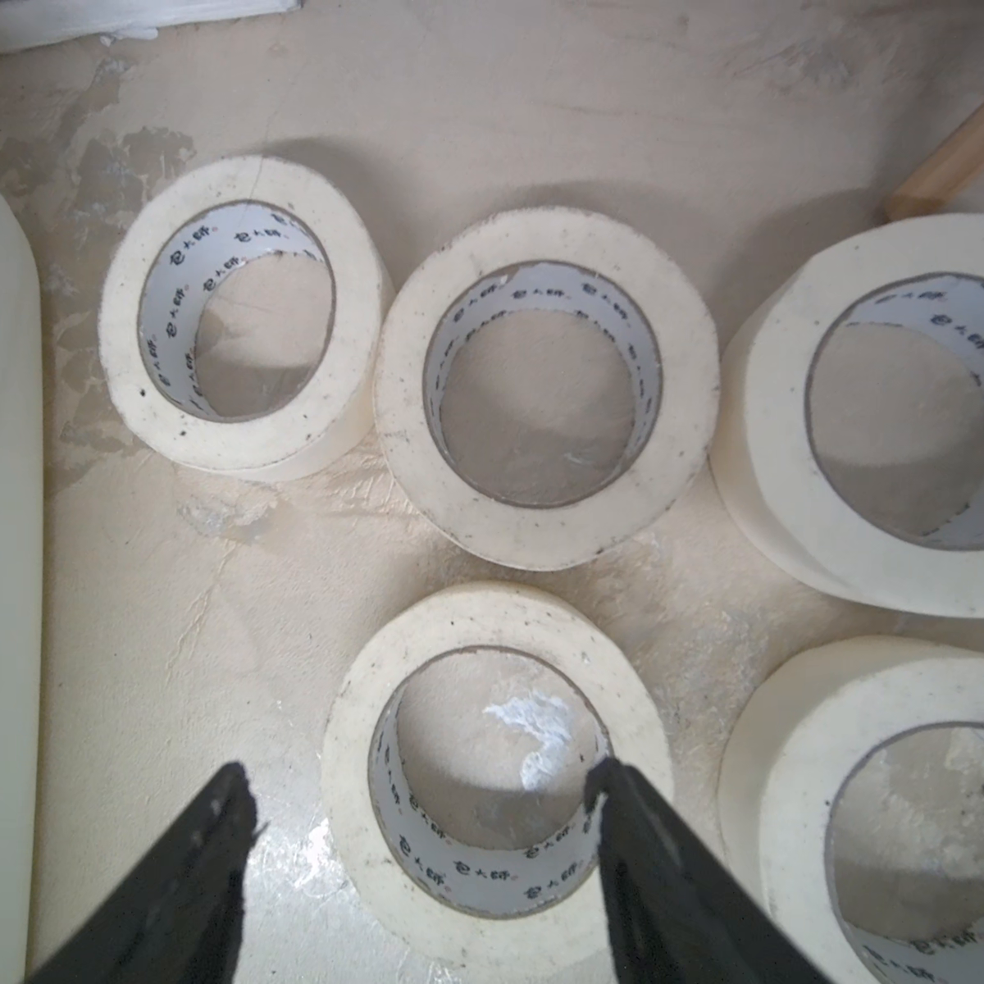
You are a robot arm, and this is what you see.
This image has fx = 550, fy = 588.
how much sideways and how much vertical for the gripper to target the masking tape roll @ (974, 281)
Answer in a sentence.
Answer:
The alignment correction needed for the masking tape roll @ (974, 281) in the end effector's frame is 169 millimeters right and 64 millimeters up.
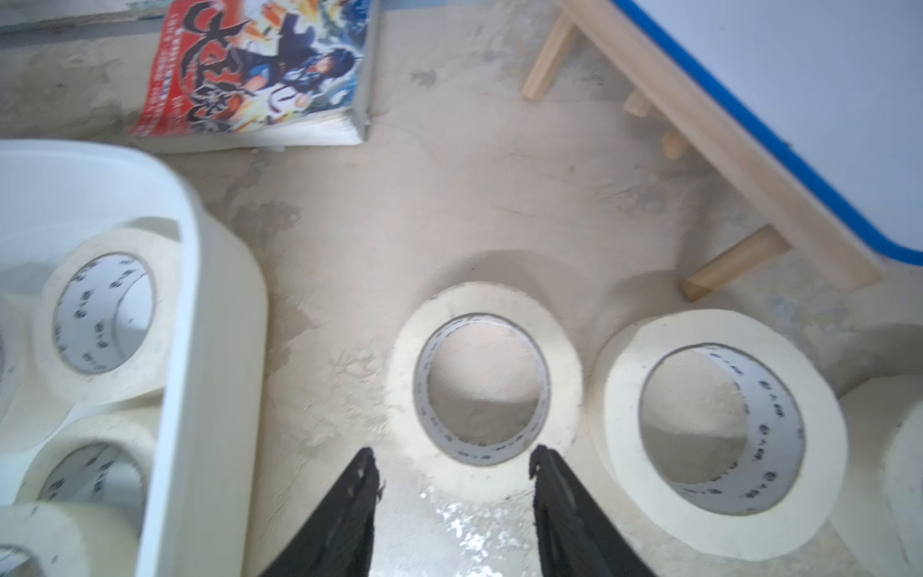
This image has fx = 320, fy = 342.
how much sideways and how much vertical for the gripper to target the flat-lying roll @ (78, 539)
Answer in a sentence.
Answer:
The alignment correction needed for the flat-lying roll @ (78, 539) in the end effector's frame is 189 millimeters left and 90 millimeters down.
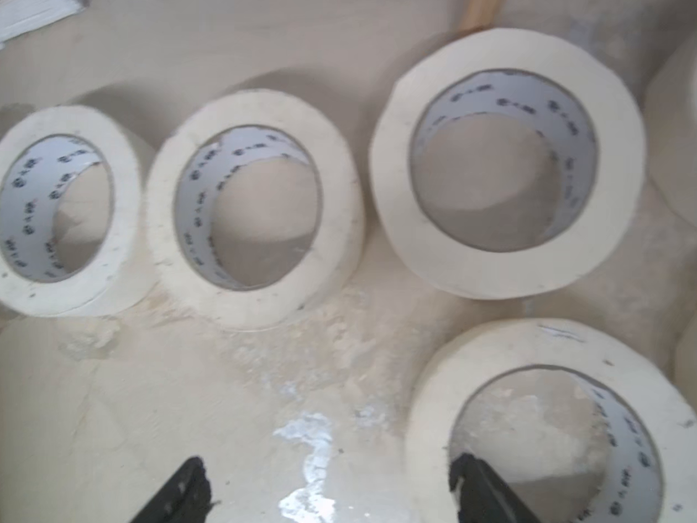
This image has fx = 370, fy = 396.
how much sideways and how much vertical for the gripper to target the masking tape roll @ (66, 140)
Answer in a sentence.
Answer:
The alignment correction needed for the masking tape roll @ (66, 140) in the end effector's frame is 160 millimeters left and 54 millimeters up.
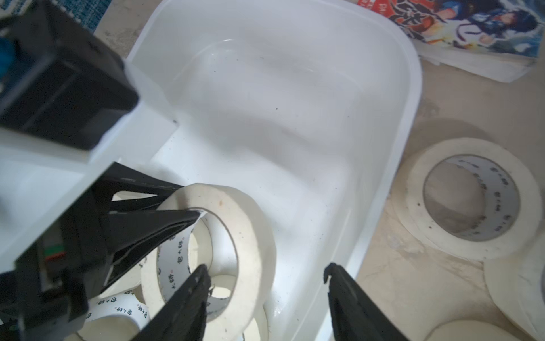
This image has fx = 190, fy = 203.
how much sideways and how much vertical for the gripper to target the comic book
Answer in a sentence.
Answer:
The alignment correction needed for the comic book in the end effector's frame is 242 millimeters right and 130 millimeters up.
